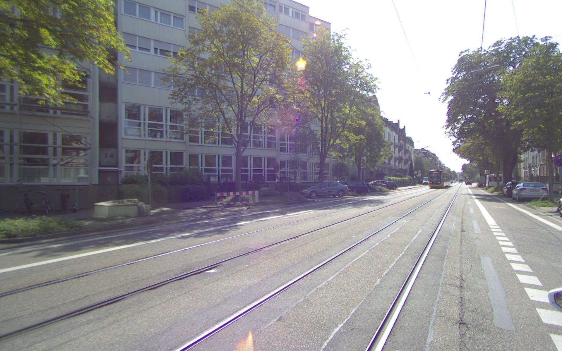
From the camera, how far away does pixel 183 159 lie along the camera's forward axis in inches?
1058

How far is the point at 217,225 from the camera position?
9028 mm

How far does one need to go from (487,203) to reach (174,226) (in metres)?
17.6

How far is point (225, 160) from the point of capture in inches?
1302

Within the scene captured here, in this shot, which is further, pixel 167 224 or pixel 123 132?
pixel 123 132

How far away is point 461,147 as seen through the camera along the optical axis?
5910cm

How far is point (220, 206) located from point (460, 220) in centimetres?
1150

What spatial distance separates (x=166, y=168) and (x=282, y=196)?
511 inches

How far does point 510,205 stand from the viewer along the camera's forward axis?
1585 centimetres

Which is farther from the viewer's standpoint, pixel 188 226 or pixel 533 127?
pixel 533 127

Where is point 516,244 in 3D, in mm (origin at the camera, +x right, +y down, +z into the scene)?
(5124, 1418, 6337)

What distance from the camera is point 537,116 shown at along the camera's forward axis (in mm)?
15669

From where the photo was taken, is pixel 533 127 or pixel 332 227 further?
pixel 533 127

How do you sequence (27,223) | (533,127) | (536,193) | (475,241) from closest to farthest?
1. (475,241)
2. (27,223)
3. (533,127)
4. (536,193)

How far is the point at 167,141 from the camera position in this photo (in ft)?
85.6

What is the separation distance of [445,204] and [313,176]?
28.6m

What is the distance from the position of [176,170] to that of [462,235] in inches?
864

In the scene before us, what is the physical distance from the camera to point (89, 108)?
17.2 m

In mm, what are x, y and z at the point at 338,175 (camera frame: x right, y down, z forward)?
(9120, -387, 47742)

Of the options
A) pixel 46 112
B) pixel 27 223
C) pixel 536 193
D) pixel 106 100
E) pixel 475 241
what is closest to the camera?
pixel 475 241

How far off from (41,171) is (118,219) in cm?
1013

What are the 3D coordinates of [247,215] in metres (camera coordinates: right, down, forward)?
(-1.45, 1.47, 11.63)

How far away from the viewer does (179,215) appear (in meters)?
12.0
